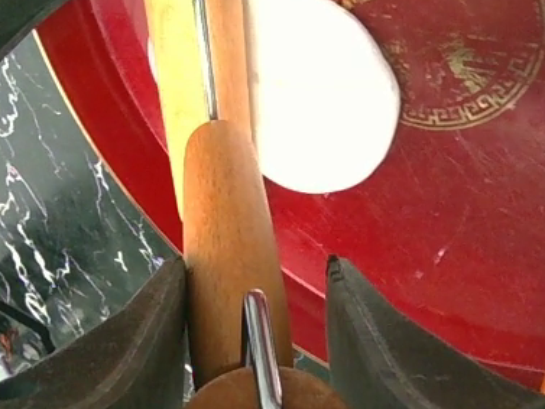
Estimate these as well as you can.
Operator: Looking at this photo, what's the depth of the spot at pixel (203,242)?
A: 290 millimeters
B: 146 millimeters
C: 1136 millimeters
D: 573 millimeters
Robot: B: 146 millimeters
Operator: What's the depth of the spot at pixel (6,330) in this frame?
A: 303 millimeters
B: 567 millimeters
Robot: B: 567 millimeters
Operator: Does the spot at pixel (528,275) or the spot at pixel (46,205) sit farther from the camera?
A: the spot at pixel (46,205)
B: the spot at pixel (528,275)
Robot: A: the spot at pixel (46,205)
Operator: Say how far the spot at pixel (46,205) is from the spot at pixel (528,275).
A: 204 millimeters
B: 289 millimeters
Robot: B: 289 millimeters
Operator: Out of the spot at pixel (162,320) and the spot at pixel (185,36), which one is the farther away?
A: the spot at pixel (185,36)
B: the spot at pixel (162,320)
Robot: A: the spot at pixel (185,36)
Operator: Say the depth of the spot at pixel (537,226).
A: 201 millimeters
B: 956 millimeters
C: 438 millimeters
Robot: A: 201 millimeters
